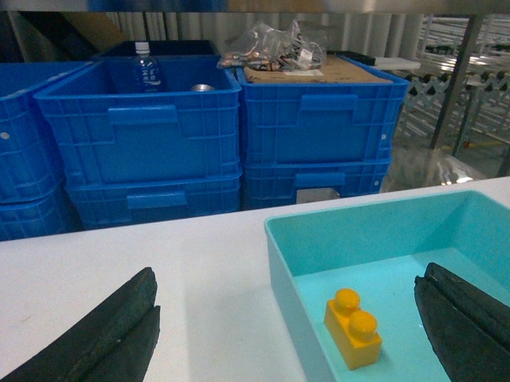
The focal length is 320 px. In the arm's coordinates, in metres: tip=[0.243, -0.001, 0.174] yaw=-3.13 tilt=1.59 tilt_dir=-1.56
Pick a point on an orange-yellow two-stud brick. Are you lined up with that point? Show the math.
Orange-yellow two-stud brick: pixel (351, 325)
Spot straight below the gripper: below the picture
Gap right in the picture ≈ 0.078 m
Gap up in the picture ≈ 0.131 m
Picture right, in the arm's axes = (cos(yaw), sin(yaw)) = (cos(-3.13), sin(-3.13)) = (-1.000, -0.012)
Picture up, in the arm's axes = (-sin(yaw), cos(yaw)) = (0.012, -1.000)
Move = gap right · picture right + gap up · picture up = 0.078 · (-1.000, -0.012) + 0.131 · (0.012, -1.000) = (-0.076, -0.132) m
Goal = tip + move = (0.243, -0.001) + (-0.076, -0.132) = (0.167, -0.133) m
Length of the move = √((-0.076)² + (-0.132)²) = 0.152 m
Lined up (within 0.02 m)? 0.152 ≥ 0.02, so no
